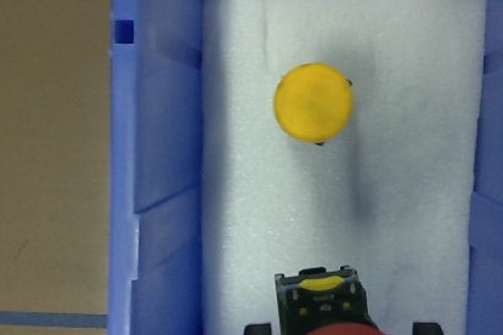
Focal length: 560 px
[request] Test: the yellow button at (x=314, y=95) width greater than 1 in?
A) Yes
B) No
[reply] A
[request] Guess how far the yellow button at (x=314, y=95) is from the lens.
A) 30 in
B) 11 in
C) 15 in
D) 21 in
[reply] B
